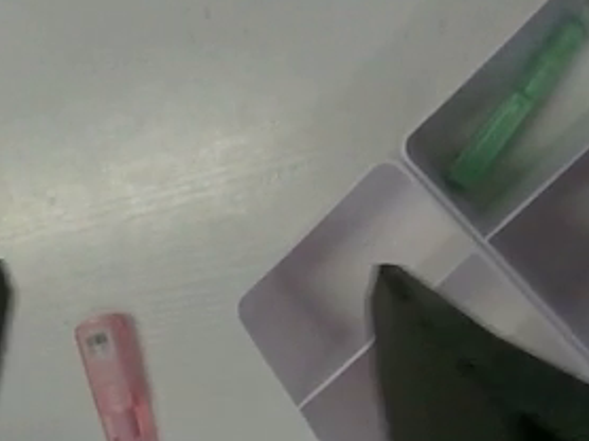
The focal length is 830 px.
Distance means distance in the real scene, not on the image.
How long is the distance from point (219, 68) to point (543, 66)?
15.1 cm

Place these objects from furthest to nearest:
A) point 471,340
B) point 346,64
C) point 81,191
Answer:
point 81,191 > point 346,64 > point 471,340

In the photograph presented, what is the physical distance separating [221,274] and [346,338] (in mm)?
69

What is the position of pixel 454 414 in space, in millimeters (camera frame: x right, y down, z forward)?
(18, 22, 97)

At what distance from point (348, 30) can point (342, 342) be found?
0.149m

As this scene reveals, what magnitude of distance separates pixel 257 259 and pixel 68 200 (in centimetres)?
10.5

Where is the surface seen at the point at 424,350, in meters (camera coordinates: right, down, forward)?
(0.016, 0.017, 0.109)

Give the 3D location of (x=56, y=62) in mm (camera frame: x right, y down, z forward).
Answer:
(-125, -83, 422)

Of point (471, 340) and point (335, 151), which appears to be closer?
point (471, 340)

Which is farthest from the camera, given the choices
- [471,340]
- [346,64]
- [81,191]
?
[81,191]

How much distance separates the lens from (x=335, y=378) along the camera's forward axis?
34.1cm

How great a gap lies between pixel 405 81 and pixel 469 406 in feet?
1.035

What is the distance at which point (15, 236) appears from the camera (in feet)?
1.434

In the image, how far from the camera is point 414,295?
0.126m

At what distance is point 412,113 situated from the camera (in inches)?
15.54

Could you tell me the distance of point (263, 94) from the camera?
0.405 meters

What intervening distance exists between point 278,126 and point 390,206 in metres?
0.067

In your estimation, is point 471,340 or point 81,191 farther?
point 81,191

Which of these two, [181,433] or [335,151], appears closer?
[335,151]

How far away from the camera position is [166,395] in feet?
1.416

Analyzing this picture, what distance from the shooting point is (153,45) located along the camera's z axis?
0.412 meters

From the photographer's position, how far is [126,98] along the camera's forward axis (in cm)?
41.8

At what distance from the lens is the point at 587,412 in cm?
8.5
